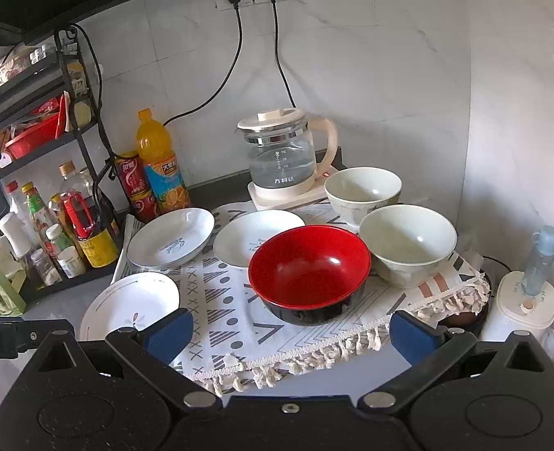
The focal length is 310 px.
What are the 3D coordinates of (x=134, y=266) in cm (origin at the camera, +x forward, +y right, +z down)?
(61.8, -31.4, 8.6)

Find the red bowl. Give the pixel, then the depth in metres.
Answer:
(308,273), 0.482 metres

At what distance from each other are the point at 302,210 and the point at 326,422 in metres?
0.64

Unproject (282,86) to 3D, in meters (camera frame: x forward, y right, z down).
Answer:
(0.738, 0.012, -0.359)

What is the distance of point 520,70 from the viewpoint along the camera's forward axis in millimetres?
628

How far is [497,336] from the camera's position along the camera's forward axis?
2.166 feet

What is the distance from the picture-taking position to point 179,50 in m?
0.62

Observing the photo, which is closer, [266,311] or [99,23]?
[266,311]

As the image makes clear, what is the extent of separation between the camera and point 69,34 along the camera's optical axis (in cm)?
47.1

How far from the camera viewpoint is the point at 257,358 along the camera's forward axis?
1.303 ft

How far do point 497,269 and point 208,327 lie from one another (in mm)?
1108

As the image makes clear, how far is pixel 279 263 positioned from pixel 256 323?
0.330 feet

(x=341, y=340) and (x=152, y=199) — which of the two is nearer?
(x=341, y=340)

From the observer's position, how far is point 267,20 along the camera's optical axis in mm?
637

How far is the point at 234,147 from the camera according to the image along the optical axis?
2.591 ft

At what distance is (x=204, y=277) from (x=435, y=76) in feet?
3.00

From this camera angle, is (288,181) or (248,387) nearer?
(248,387)

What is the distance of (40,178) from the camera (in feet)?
2.13
